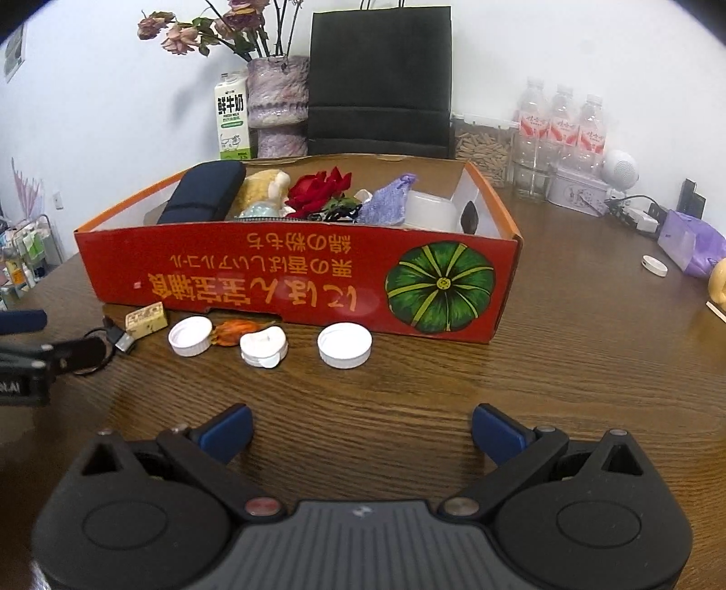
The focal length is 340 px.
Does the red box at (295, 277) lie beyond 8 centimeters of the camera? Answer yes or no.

Yes

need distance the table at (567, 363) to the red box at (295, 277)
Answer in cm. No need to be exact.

Roughly 18 centimeters.

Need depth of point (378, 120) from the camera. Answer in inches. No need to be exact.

It's about 20 inches away.

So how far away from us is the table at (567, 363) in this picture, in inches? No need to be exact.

Estimated at 7 inches.

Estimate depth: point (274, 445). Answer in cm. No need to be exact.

That's 15 centimeters.

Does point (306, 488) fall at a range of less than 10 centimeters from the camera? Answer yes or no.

No

